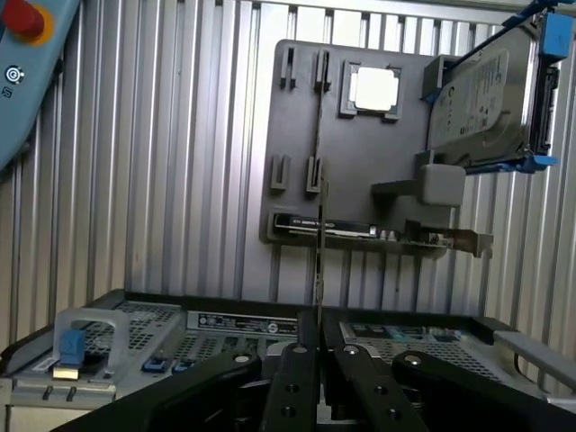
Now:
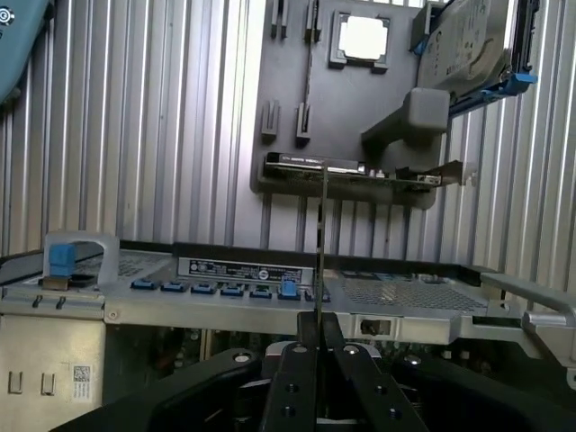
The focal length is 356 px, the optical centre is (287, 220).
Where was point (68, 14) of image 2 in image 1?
[77, 67]
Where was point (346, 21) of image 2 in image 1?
[356, 71]
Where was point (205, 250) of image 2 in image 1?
[214, 304]
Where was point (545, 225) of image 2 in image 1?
[559, 273]
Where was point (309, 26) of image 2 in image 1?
[319, 79]
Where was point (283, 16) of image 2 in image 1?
[292, 67]
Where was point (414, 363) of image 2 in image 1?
on the gripper
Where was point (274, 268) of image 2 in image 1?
[283, 321]
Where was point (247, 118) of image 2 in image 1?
[255, 169]
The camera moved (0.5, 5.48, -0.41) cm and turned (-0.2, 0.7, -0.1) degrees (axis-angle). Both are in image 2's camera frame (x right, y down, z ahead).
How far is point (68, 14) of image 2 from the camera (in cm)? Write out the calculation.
Match in image 1: (77, 67)
Lens distortion: small
With the camera's turn undone = (77, 67) rotated by (0.2, -0.7, 0.1) degrees = (71, 64)
Parallax in y = 64 - 14 = 50 px
Pixels from centre = 64 - 220 = -156 px
Depth = (focal length * move down - pixels from centre * move ahead) / parallax = (356 * 5.48 - (-156) * (-0.41)) / 50 = (1950.88 - 63.96) / 50 = 1886.92 / 50 = 37.7 cm
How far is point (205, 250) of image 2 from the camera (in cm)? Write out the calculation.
Match in image 1: (214, 304)
Lens distortion: small
With the camera's turn undone = (214, 304) rotated by (0.2, -0.7, 0.1) degrees = (209, 303)
Parallax in y = 303 - 250 = 53 px
Pixels from centre = 303 - 220 = 83 px
Depth = (focal length * move down - pixels from centre * move ahead) / parallax = (356 * 5.48 - 83 * (-0.41)) / 53 = (1950.88 - (-34.03)) / 53 = 1984.91 / 53 = 37.5 cm
